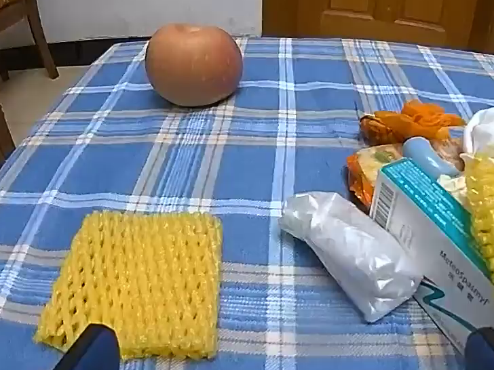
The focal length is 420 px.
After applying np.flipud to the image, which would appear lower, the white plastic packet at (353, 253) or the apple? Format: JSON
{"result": "the apple"}

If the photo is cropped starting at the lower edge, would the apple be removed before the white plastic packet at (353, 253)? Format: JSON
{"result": "no"}

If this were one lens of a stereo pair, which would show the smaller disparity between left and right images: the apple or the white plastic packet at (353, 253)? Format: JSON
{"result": "the apple"}

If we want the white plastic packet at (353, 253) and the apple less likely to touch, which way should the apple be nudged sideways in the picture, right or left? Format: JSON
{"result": "left"}

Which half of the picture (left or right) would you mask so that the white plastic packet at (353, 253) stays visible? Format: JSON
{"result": "left"}

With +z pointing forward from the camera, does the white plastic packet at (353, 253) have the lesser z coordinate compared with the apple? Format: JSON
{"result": "yes"}

